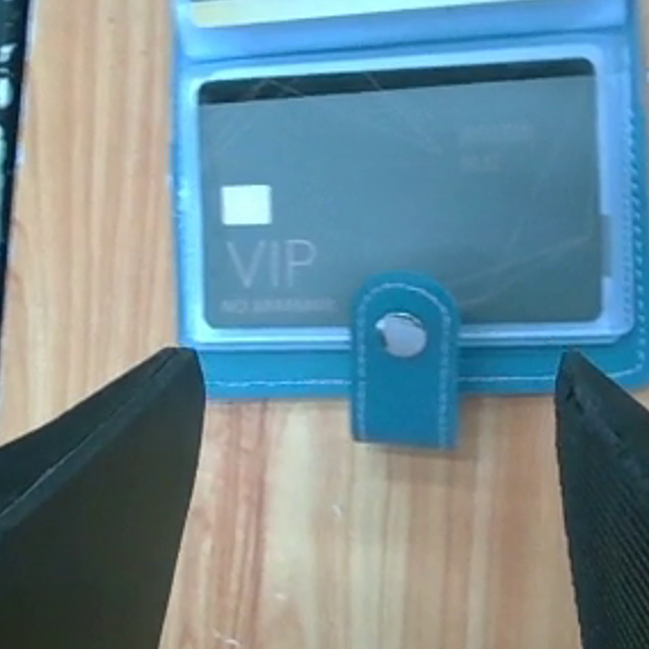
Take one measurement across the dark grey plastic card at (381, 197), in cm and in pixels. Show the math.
Actual span: about 8.4 cm
Edges: (204, 203), (599, 190)
Span in the image = sqrt((599 - 204)^2 + (203 - 190)^2) = 395 px
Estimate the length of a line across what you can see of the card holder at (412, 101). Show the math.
Actual span: about 9.9 cm
Edges: (174, 81), (638, 60)
Span in the image = sqrt((638 - 174)^2 + (81 - 60)^2) = 464 px
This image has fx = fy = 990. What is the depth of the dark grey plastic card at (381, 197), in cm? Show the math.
Distance from the camera = focal length * actual span / span in the image = 990 * 8.4 / 395 = 21.1 cm
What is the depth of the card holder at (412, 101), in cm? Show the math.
Distance from the camera = focal length * actual span / span in the image = 990 * 9.9 / 464 = 21.1 cm
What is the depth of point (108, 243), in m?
0.229
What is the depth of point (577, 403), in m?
0.123
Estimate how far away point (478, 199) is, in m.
0.203
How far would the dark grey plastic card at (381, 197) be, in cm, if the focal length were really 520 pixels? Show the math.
Distance from the camera = focal length * actual span / span in the image = 520 * 8.4 / 395 = 11.1 cm
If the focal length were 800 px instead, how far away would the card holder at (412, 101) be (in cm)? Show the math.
Distance from the camera = focal length * actual span / span in the image = 800 * 9.9 / 464 = 17.1 cm
